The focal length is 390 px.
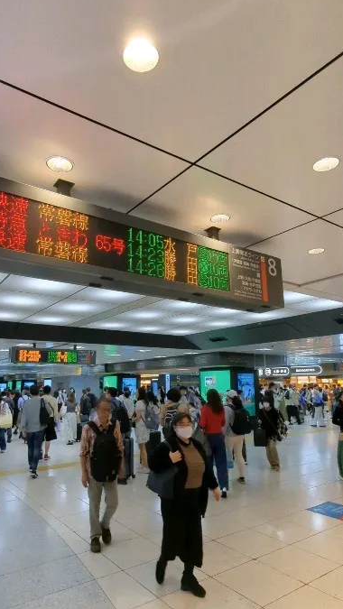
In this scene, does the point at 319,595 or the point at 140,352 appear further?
the point at 140,352

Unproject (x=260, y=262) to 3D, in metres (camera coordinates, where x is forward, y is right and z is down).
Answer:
(4.06, 0.93, -0.44)

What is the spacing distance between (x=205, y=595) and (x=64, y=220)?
10.2 feet

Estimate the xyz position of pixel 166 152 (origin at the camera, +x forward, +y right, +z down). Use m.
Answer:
(2.81, -0.04, -1.10)

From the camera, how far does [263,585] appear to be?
10.7 ft

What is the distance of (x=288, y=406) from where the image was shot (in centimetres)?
1689

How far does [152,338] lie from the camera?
1220 cm

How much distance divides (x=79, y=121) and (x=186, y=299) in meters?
1.84

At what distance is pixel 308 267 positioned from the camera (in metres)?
5.75

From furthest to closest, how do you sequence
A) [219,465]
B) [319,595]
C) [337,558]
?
[219,465] > [337,558] > [319,595]

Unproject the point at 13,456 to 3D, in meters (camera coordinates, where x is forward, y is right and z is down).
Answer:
(9.82, -3.99, 3.84)

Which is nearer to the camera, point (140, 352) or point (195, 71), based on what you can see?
point (195, 71)

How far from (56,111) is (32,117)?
0.57 ft

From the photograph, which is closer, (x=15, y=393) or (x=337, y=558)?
(x=337, y=558)

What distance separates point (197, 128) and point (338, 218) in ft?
7.23

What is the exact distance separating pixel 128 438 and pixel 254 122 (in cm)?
585

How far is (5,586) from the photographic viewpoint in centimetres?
331

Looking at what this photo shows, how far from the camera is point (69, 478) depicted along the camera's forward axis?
23.8 feet

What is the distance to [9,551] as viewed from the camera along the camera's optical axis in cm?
401

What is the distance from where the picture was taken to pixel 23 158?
287 centimetres

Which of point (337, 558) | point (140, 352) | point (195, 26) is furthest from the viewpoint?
point (140, 352)

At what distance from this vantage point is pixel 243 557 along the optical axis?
3818 millimetres

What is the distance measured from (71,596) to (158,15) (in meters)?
3.97
